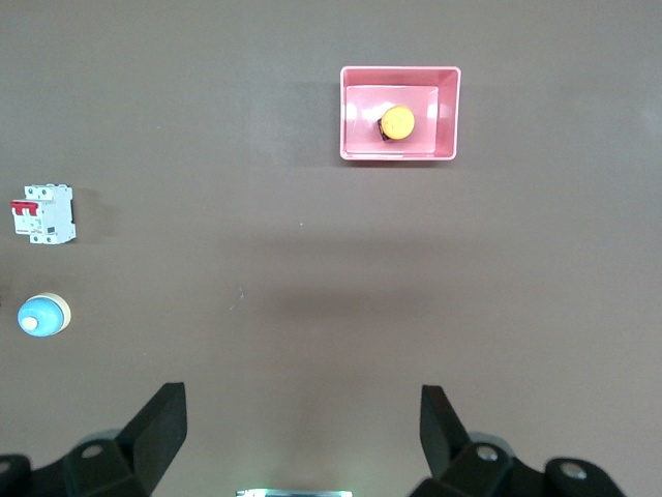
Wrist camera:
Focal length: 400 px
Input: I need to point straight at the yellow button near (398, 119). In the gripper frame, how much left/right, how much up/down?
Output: right by 91 mm / up by 177 mm
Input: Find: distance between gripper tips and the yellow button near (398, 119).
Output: 385 mm
